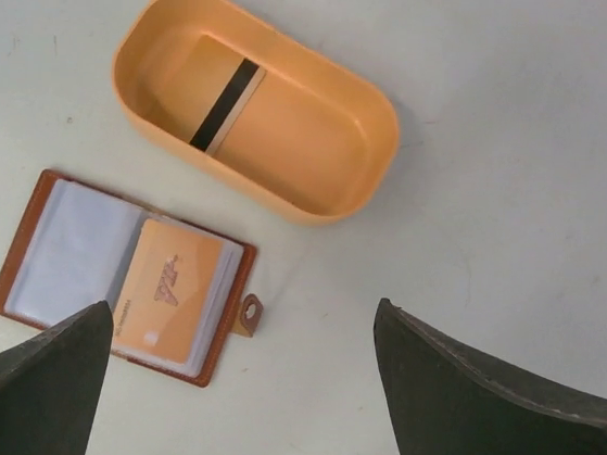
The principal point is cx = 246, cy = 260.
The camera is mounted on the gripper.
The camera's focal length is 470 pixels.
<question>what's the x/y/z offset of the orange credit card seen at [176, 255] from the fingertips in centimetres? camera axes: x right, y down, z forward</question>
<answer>(-4.5, -2.0, 16.3)</answer>
